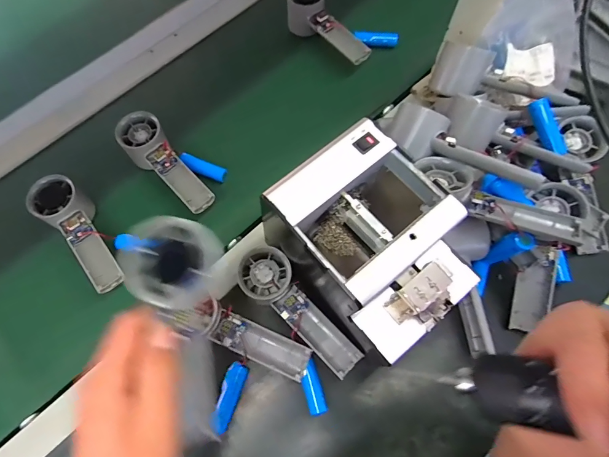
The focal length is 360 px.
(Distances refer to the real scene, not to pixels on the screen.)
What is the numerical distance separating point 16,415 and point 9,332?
0.296 ft

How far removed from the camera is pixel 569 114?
456mm

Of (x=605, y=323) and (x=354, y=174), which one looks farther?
(x=354, y=174)

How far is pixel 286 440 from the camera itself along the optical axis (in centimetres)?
37.8

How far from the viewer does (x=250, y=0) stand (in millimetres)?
587

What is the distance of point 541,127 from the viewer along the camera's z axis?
0.429 m

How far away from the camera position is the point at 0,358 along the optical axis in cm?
38.2

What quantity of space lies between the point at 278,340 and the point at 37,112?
498 mm

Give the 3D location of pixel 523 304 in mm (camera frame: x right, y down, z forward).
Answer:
(236, 83, 418)

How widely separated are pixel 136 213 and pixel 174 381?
0.301 meters

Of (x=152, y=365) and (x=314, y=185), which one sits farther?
(x=314, y=185)

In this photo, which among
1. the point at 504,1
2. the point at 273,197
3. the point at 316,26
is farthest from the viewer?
the point at 316,26

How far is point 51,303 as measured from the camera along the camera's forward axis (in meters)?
0.408

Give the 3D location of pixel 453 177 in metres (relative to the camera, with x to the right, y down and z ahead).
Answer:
(0.150, -0.052, 0.384)

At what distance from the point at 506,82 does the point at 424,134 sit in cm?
12.8

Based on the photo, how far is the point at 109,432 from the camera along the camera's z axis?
202 millimetres

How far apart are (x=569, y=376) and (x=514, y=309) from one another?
274 mm

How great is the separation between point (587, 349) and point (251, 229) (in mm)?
353

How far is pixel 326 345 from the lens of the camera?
1.272 feet

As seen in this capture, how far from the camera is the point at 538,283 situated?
0.424 metres

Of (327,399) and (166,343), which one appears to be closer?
(166,343)

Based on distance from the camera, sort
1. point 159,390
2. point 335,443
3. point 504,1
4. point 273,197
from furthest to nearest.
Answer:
point 504,1 > point 335,443 > point 273,197 > point 159,390

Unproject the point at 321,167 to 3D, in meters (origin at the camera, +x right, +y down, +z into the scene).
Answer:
(0.013, -0.054, 0.319)
